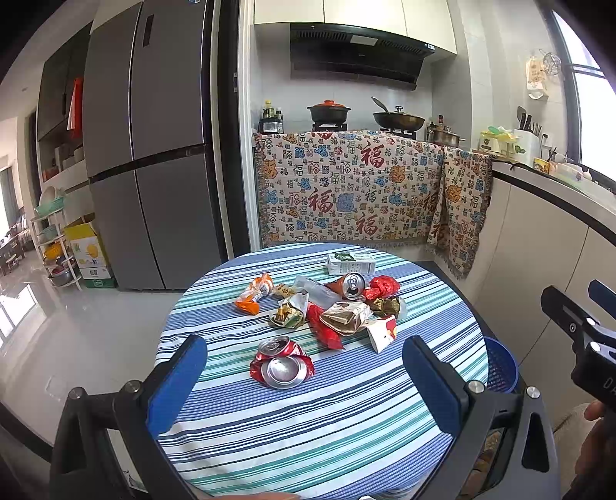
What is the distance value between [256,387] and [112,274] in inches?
63.21

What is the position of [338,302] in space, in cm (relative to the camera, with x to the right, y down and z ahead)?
(6.6, 7.4, 44.4)

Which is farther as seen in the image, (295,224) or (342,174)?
(295,224)

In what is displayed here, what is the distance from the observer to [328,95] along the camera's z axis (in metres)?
1.31

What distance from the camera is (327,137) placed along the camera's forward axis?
95.1 cm

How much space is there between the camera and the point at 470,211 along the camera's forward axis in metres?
0.88

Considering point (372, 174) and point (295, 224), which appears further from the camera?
point (295, 224)

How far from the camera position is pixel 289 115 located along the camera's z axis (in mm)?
1370

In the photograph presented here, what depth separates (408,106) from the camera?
1.33 m

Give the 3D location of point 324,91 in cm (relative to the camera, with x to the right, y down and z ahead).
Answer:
(14.6, -118.5, 129.7)

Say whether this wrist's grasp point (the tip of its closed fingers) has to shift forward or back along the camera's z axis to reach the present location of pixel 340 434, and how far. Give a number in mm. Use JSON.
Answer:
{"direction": "forward", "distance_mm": 118}

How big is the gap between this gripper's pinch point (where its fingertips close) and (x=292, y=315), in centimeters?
27.9

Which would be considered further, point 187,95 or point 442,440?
point 187,95

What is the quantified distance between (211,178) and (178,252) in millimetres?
454

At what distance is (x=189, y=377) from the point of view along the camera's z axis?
0.285 feet

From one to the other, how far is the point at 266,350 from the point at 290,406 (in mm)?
94

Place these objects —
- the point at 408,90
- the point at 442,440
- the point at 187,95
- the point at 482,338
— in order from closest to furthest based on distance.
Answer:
the point at 442,440 → the point at 482,338 → the point at 187,95 → the point at 408,90

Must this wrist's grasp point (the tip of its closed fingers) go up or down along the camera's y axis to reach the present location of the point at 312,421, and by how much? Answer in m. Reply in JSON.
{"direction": "down", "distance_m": 0.179}

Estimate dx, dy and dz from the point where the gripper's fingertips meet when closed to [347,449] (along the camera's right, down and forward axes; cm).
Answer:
(5.6, 20.3, 9.9)

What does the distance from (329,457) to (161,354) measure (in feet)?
1.07

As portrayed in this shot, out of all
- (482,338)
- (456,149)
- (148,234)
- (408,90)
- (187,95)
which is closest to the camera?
(482,338)

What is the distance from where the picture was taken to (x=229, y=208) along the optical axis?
3.443 feet

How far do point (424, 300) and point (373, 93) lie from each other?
5.082 feet

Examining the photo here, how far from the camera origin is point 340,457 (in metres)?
0.22

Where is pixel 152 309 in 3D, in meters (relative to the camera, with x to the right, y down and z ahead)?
(-0.910, 0.277, 1.195)

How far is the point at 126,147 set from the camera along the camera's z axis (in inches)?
33.37
